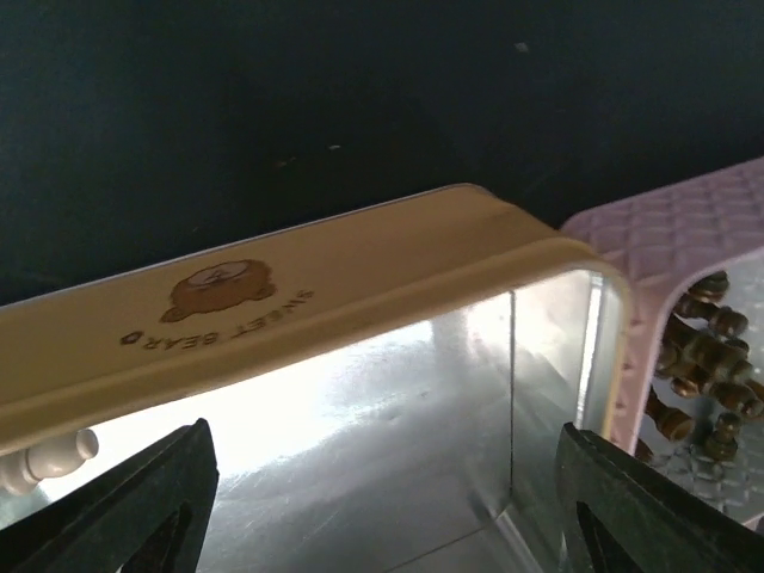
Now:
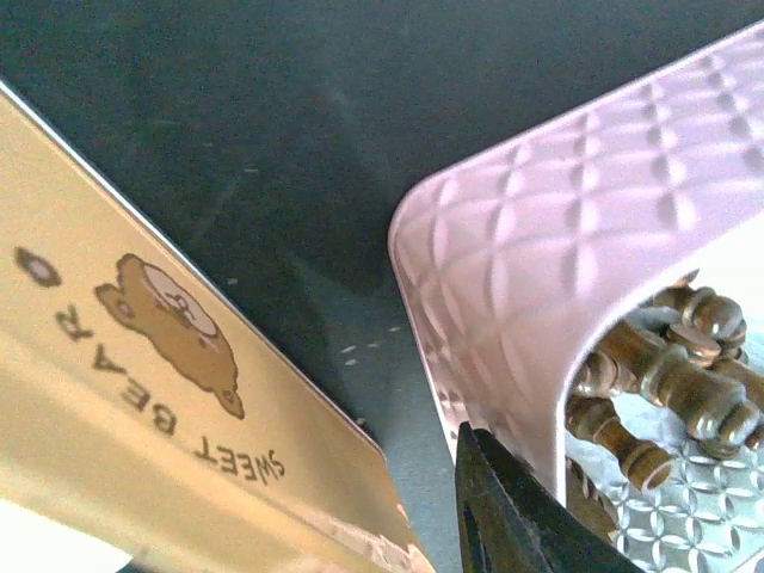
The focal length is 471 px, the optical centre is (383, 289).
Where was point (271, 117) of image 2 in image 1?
[576, 148]
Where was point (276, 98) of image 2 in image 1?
[582, 140]
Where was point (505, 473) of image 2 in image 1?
on the gripper
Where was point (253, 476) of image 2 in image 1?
on the gripper
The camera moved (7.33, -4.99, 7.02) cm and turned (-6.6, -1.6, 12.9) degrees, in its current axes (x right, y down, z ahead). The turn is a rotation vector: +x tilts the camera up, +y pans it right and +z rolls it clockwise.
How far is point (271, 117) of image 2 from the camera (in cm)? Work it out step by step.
Same point in image 1: (576, 148)
Lens distortion: small
Corrected for the turn = (576, 148) rotated by (6.6, 1.6, -12.9) degrees = (556, 41)
Disparity in x = 556 - 271 = 285 px
Pixels from centre = 556 - 383 = 173 px
Depth = (focal length * move right - pixels from centre * move ahead) / disparity = (471 * 7.33 - 173 * 7.02) / 285 = (3452.43 - 1214.46) / 285 = 2237.97 / 285 = 7.9 cm
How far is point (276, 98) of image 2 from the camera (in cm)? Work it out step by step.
Same point in image 1: (582, 140)
Lens distortion: small
Corrected for the turn = (582, 140) rotated by (6.6, 1.6, -12.9) degrees = (561, 30)
Disparity in x = 561 - 276 = 285 px
Pixels from centre = 561 - 383 = 178 px
Depth = (focal length * move right - pixels from centre * move ahead) / disparity = (471 * 7.33 - 178 * 7.02) / 285 = (3452.43 - 1249.56) / 285 = 2202.87 / 285 = 7.7 cm
